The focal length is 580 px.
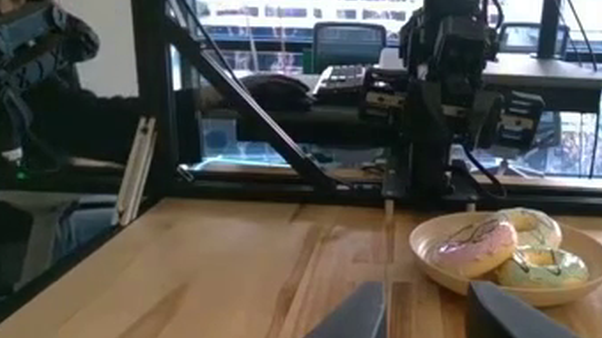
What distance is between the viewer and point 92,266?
599 millimetres

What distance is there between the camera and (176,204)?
0.781 metres

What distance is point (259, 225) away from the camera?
70.4 centimetres

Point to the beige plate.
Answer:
[512, 291]

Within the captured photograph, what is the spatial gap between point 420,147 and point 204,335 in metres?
0.392

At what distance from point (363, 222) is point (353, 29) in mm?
2699

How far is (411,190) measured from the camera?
0.747 m

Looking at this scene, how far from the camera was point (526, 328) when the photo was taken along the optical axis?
0.256 feet

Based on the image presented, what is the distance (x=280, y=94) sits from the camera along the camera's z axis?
44.13 inches

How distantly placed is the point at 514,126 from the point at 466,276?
177 millimetres

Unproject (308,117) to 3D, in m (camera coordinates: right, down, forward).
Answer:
(0.019, -0.093, 1.077)

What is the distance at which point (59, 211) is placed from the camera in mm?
772

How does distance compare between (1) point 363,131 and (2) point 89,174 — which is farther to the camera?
(1) point 363,131

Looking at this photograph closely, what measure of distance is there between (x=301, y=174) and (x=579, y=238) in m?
0.363

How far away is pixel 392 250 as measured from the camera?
0.624 m

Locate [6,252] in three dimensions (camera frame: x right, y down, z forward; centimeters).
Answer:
(-32.4, 9.4, 68.3)

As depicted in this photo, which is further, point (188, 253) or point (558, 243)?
point (188, 253)

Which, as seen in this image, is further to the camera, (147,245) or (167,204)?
(167,204)
